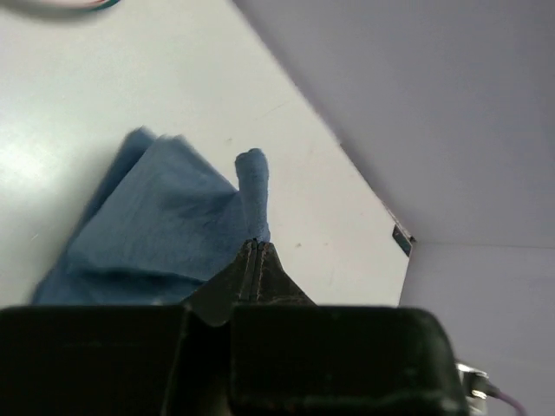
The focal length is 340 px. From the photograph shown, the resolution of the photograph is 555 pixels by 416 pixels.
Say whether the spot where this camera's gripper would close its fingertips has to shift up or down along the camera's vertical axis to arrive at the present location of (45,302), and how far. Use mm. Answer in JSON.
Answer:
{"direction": "down", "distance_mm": 65}

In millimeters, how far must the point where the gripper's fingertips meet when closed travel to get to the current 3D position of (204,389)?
96

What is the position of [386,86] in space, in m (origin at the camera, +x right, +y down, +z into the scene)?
(0.176, -0.190, 0.515)

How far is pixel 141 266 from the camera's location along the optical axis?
33.2 cm

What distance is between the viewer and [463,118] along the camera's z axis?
0.512 metres

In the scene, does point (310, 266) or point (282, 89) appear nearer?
point (282, 89)

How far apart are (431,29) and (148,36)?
341 mm

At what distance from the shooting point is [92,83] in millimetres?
344

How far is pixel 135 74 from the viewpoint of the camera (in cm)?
37.6

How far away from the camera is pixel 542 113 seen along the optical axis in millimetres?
458

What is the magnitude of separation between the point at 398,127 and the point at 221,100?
12.20 inches

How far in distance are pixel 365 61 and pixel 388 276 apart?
1.590ft

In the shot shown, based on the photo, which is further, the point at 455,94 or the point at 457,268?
the point at 457,268

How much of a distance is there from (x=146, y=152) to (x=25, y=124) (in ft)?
0.358

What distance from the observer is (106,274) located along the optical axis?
1.084 ft

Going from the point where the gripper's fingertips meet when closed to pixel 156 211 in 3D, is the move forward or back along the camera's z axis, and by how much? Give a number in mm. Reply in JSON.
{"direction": "forward", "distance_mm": 197}

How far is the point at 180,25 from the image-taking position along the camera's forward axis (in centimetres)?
41.8

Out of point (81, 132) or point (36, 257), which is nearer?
point (36, 257)

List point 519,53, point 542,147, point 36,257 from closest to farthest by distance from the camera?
point 36,257 → point 519,53 → point 542,147

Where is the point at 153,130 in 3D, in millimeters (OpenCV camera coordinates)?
(-135, -92, 388)

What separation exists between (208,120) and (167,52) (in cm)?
9.2

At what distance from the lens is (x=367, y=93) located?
1.774 ft

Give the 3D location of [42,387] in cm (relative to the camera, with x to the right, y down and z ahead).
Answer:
(-2.0, 1.6, 3.0)

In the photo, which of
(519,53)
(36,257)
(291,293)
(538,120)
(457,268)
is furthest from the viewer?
(457,268)

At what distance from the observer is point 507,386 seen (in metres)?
0.655

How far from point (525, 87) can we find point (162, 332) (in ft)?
1.814

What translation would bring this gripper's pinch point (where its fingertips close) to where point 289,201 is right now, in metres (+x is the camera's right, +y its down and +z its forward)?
(0.035, -0.032, 0.398)
